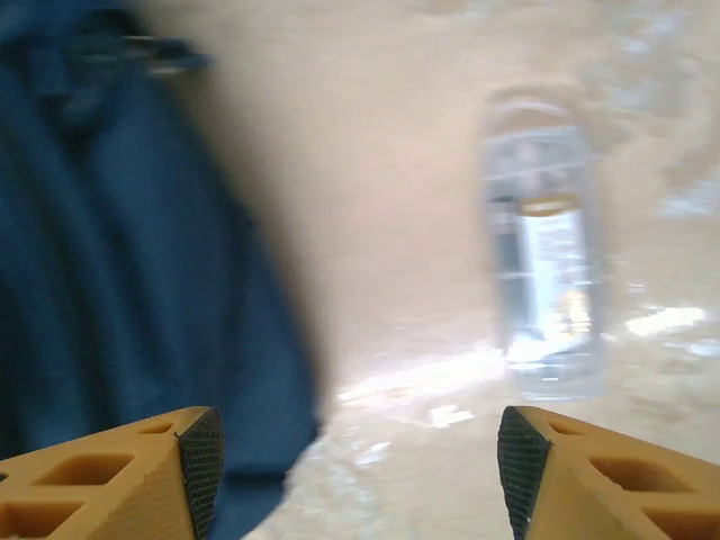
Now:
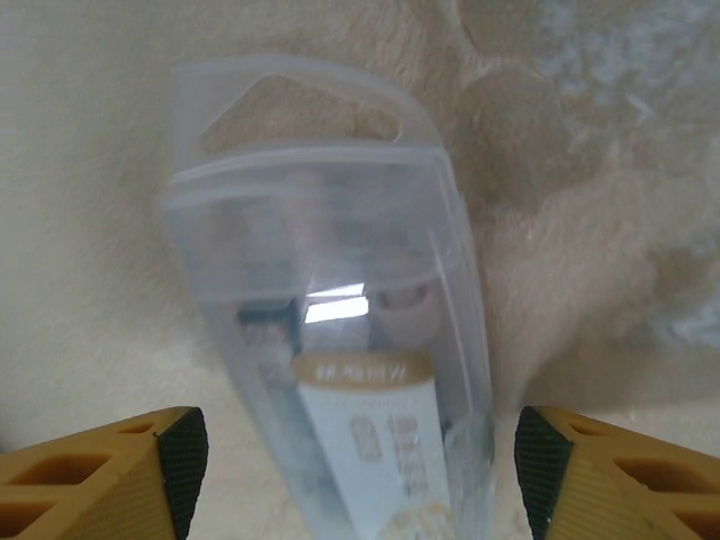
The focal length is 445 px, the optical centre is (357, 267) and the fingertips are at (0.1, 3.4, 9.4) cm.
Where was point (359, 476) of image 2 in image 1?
[539, 267]
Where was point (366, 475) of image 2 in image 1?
[543, 267]
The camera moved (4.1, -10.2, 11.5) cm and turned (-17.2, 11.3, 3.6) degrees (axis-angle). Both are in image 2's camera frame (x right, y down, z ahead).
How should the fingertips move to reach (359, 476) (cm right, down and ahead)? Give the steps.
Match in image 1: (539, 267)
Lens distortion: small
Without the rotation = (539, 267) rotated by (17.2, -11.3, -3.6) degrees = (444, 124)
Shift in y = 124 - 476 = -352 px
Pixels from centre = 124 - 267 = -143 px
Depth = (focal length × move down - pixels from centre × move ahead) / shift = (445 × (-10.2) - (-143) × 11.5) / (-352) = (-4539 - (-1644.5)) / (-352) = -2894.5 / (-352) = 8.2 cm
Right of the camera = (x - centre x) × depth / focal length = (359 - 357) × 8.2 / 445 = 0.0 cm
Down from the camera = (y - centre y) × depth / focal length = (476 - 267) × 8.2 / 445 = 3.9 cm
Offset = (right, down, depth) - fingertips = (0.0, 3.9, 8.2) - (0.1, 3.4, 9.4) = (-0.1, 0.5, -1.2) cm
Would closing now pinch that exact spot? yes
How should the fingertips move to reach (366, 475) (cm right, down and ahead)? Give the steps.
Match in image 1: (543, 267)
Lens distortion: small
Without the rotation = (543, 267) rotated by (17.2, -11.3, -3.6) degrees = (448, 124)
Shift in y = 124 - 475 = -351 px
Pixels from centre = 124 - 267 = -143 px
Depth = (focal length × move down - pixels from centre × move ahead) / shift = (445 × (-10.2) - (-143) × 11.5) / (-351) = (-4539 - (-1644.5)) / (-351) = -2894.5 / (-351) = 8.2 cm
Right of the camera = (x - centre x) × depth / focal length = (366 - 357) × 8.2 / 445 = 0.2 cm
Down from the camera = (y - centre y) × depth / focal length = (475 - 267) × 8.2 / 445 = 3.8 cm
Offset = (right, down, depth) - fingertips = (0.2, 3.8, 8.2) - (0.1, 3.4, 9.4) = (0.1, 0.4, -1.2) cm
Would closing now pinch that exact spot? yes
